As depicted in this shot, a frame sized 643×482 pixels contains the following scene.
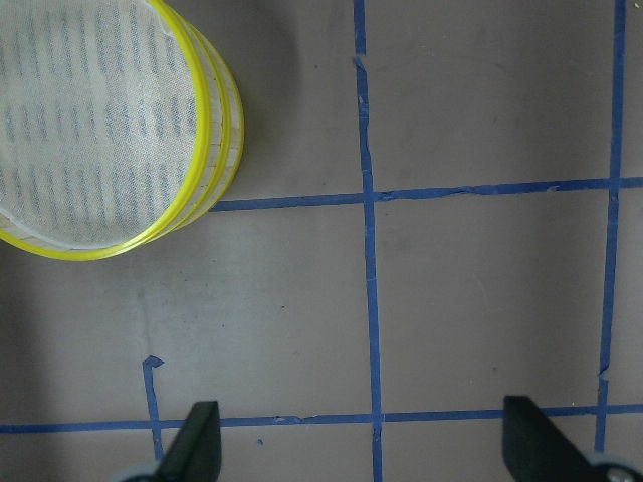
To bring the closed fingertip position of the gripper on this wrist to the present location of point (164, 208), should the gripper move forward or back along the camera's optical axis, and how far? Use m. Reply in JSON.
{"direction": "forward", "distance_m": 0.224}

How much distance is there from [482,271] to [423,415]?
0.17 m

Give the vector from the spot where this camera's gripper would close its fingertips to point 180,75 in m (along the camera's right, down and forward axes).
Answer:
(-0.122, -0.186, 0.201)

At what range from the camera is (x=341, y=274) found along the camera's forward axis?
1.569 feet

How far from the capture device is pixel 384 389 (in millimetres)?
499

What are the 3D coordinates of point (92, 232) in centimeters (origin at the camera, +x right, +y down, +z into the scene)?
(-19.2, -0.7, 39.0)

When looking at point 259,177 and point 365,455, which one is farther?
point 365,455

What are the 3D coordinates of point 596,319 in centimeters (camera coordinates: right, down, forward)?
(27.7, 8.0, 47.4)

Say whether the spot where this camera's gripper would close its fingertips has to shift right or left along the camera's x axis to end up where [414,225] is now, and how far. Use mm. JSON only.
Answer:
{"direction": "right", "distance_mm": 79}

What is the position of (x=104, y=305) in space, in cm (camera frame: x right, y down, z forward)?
(-23.3, 6.9, 49.7)

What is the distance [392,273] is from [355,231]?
5.8cm

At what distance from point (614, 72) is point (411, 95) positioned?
0.19 meters

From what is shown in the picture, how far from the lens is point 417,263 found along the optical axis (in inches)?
18.60

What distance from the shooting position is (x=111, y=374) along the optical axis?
51.2 cm

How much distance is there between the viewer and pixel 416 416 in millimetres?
503

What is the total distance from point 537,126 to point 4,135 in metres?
0.47

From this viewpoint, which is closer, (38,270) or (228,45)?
(228,45)

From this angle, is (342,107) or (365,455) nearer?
(342,107)

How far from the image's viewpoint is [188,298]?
0.49 m

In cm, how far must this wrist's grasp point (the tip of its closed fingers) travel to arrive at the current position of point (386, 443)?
39.1

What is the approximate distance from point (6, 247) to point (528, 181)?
53.8 centimetres

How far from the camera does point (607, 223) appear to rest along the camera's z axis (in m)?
0.46

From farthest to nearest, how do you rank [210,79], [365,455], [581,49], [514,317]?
[365,455], [514,317], [581,49], [210,79]

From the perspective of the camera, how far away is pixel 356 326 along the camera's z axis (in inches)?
19.20

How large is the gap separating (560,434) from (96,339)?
19.48 inches

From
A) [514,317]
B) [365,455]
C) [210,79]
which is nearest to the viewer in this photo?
[210,79]

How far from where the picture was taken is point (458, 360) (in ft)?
1.60
